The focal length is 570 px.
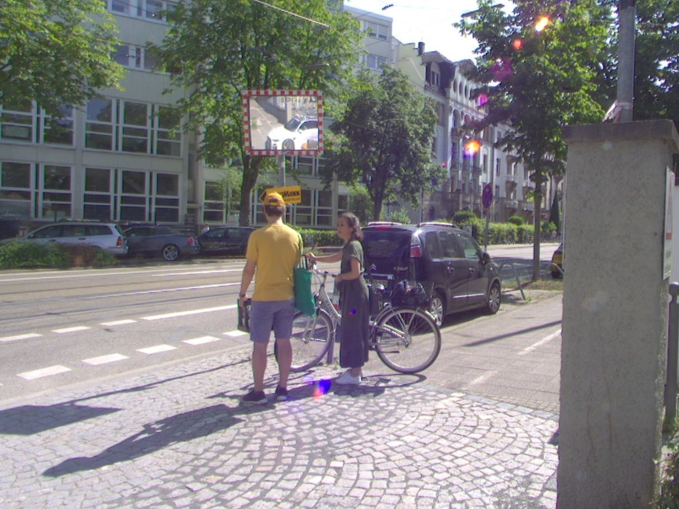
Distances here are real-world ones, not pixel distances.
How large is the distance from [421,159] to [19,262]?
2533cm

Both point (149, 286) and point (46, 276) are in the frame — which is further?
point (46, 276)

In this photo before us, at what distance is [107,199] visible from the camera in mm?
32517

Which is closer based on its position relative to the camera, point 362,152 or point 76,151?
point 76,151

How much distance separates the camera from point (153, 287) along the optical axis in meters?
13.8

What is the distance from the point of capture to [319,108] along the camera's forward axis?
6628 mm

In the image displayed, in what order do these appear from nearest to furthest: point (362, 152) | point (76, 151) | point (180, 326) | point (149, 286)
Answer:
point (180, 326)
point (149, 286)
point (76, 151)
point (362, 152)

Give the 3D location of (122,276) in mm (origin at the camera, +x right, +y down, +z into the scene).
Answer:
(-5867, 558, 16248)

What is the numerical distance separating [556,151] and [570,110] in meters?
1.74

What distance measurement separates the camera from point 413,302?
5745 millimetres

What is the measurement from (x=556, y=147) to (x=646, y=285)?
14.7 meters

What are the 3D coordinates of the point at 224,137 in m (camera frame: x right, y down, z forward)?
(-5.89, -5.86, 29.94)

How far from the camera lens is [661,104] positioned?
78.6 feet

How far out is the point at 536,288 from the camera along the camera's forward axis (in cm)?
1510

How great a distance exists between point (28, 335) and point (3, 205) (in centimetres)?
2583

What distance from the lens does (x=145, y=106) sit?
3404cm

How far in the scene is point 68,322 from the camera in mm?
9104

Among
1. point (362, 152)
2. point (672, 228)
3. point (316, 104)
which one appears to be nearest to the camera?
point (672, 228)

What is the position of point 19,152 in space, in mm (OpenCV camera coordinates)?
(-16087, -5010, 30371)

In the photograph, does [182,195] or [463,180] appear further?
[463,180]

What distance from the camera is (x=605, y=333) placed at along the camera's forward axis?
8454mm

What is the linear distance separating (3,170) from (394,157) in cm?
2244

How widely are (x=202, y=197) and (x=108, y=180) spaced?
5654 mm
